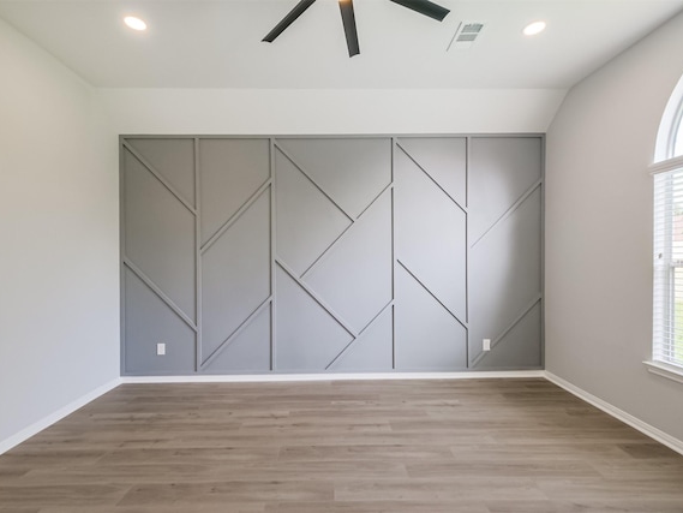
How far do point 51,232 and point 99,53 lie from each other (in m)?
1.51

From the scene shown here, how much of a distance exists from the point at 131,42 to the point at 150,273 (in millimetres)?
2122

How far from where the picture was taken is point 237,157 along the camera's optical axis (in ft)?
10.6

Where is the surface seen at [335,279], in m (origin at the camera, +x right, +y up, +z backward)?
(-0.07, -0.25, -3.31)

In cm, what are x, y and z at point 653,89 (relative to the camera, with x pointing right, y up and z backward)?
(231, 124, -227)

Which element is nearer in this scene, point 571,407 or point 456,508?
point 456,508

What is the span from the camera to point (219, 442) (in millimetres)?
2181

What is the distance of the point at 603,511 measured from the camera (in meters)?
1.65

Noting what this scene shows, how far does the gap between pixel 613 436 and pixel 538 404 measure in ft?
1.79

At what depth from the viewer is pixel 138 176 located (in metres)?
3.21

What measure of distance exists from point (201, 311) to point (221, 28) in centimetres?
259

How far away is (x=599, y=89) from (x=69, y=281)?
500 cm

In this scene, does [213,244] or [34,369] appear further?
[213,244]

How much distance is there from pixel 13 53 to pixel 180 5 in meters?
1.33

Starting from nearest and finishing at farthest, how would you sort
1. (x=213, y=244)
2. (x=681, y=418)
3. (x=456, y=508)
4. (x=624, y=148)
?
1. (x=456, y=508)
2. (x=681, y=418)
3. (x=624, y=148)
4. (x=213, y=244)

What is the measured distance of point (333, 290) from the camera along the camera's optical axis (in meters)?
3.31

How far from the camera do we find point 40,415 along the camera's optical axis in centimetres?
230

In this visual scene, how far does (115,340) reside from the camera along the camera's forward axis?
314 cm

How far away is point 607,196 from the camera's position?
2.65 meters

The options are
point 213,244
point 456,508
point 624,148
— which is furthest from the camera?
point 213,244

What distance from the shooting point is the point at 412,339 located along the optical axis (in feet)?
11.0

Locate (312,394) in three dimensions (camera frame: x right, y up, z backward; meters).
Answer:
(-0.29, -1.36, -2.94)
